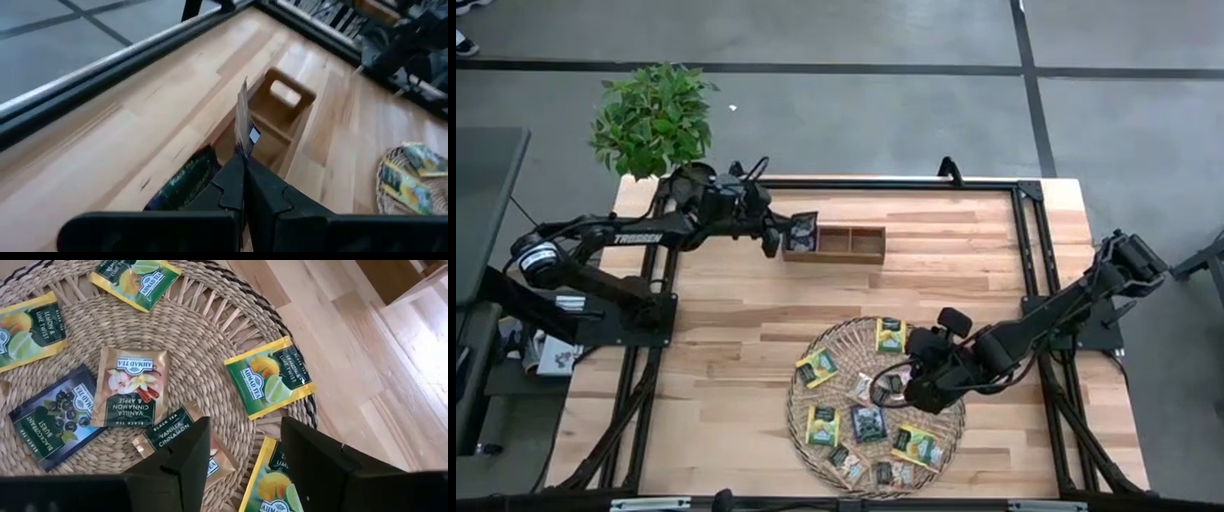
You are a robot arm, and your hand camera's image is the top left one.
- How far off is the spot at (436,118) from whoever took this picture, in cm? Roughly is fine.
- 53 cm.
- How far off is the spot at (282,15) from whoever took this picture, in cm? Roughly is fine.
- 56 cm.
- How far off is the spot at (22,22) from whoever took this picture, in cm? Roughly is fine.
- 146 cm.
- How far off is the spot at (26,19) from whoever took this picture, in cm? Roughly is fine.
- 149 cm.
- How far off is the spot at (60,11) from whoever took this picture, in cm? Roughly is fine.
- 166 cm.
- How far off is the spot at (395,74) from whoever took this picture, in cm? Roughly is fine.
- 55 cm.
